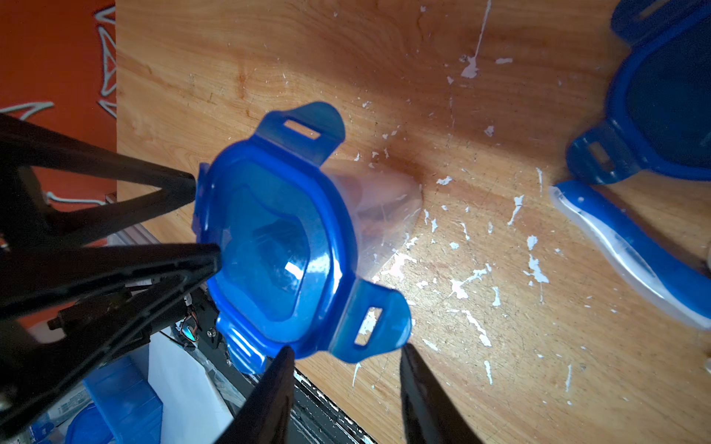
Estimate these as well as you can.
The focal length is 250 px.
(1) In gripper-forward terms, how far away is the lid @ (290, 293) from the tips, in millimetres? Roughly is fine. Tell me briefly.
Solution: 17 mm ahead.
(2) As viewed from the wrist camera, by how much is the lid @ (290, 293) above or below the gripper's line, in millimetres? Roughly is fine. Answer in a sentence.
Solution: Moving 14 mm up aligns it.
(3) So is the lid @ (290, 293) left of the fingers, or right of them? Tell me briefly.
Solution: My answer: left.
